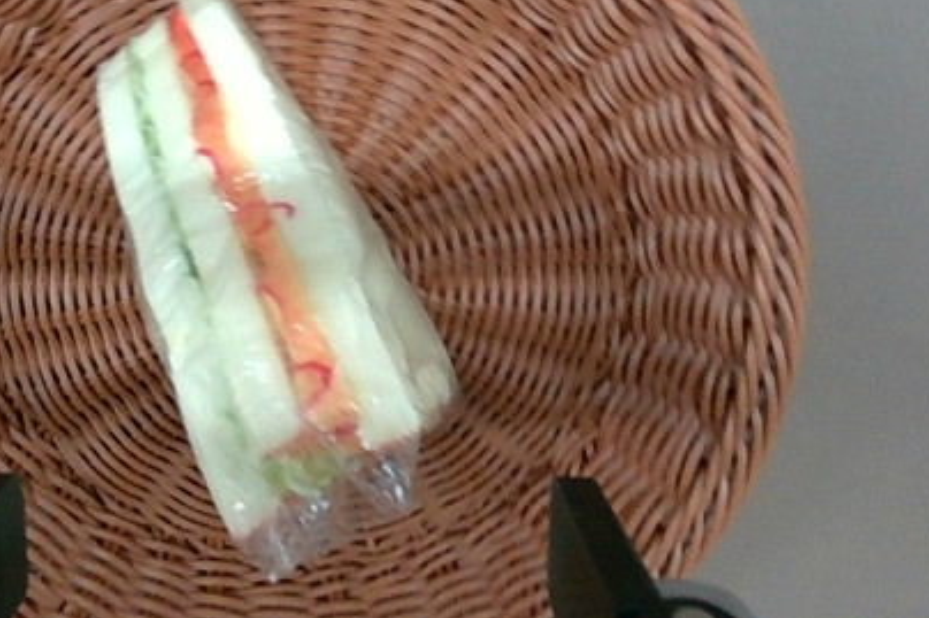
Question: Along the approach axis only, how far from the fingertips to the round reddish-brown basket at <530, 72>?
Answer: 134 millimetres

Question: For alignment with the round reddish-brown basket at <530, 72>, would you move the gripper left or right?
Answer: Right

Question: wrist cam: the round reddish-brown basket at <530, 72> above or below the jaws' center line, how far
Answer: 73 millimetres up

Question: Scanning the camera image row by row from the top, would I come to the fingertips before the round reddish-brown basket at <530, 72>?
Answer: No

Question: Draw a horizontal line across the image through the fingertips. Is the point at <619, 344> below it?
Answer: No

